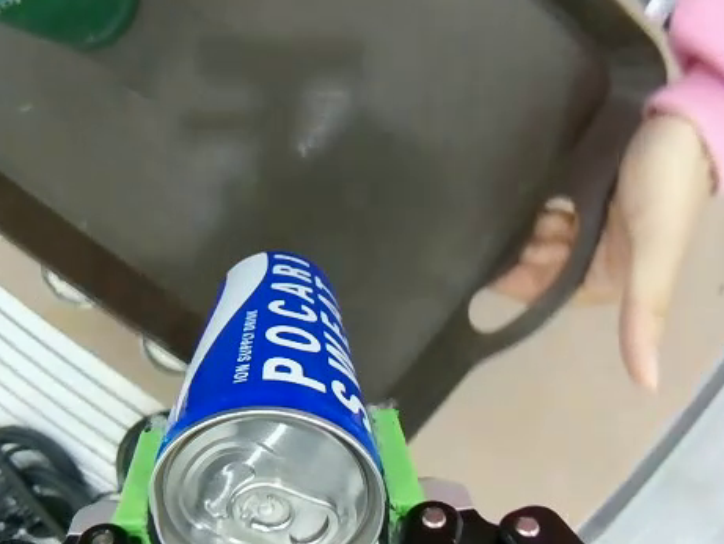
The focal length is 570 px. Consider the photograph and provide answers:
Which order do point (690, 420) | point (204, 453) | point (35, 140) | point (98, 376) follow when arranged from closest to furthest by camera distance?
1. point (204, 453)
2. point (35, 140)
3. point (98, 376)
4. point (690, 420)

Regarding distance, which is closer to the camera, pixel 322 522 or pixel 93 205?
pixel 322 522

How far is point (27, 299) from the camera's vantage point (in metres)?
0.47

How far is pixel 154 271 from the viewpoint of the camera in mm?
294

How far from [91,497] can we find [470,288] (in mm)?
626

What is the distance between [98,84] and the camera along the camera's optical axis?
10.46 inches

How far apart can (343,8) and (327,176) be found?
9.1 centimetres

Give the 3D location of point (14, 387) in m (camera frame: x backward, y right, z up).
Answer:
(-0.635, -0.449, -0.148)

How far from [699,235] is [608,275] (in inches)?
14.71

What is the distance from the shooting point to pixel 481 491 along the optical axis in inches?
22.83

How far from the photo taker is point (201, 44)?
10.67 inches

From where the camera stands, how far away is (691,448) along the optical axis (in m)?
1.63

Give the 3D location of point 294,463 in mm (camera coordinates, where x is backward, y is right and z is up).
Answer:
(-112, -13, -39)

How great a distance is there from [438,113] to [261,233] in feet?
0.38

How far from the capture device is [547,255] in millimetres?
299

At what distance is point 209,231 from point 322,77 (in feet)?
0.33

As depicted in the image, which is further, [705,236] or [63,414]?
[63,414]

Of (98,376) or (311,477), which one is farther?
(98,376)

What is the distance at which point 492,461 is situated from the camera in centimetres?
57.2

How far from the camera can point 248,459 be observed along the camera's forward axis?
0.11 meters

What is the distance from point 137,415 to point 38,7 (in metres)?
0.60

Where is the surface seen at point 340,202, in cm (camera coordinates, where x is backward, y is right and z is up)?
(-30.5, -1.2, 3.8)

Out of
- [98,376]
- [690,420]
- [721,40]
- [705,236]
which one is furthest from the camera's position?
[690,420]
